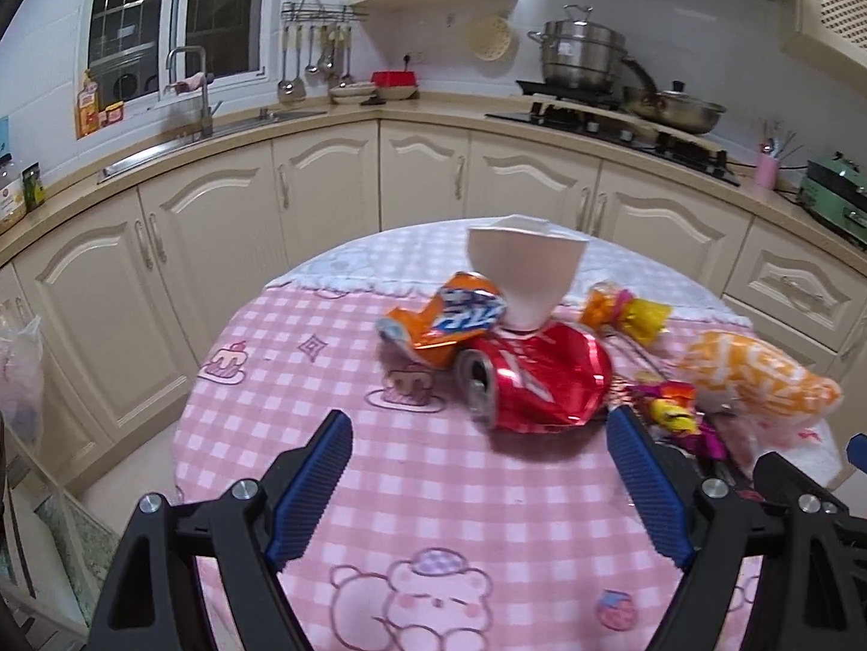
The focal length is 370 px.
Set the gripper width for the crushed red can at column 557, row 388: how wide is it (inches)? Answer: ~3.9 in
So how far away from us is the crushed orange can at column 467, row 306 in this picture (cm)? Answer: ~28.1 cm
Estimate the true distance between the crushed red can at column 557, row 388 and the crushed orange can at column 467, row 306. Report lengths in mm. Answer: ~94 mm
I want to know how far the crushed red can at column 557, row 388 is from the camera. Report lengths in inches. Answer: ~9.0 in
